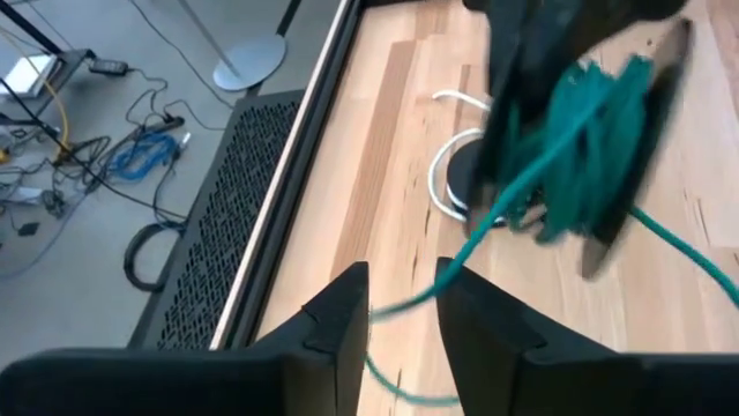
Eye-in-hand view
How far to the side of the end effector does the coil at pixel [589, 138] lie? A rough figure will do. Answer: right 4 centimetres
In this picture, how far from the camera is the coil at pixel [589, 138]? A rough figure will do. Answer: about 9 centimetres
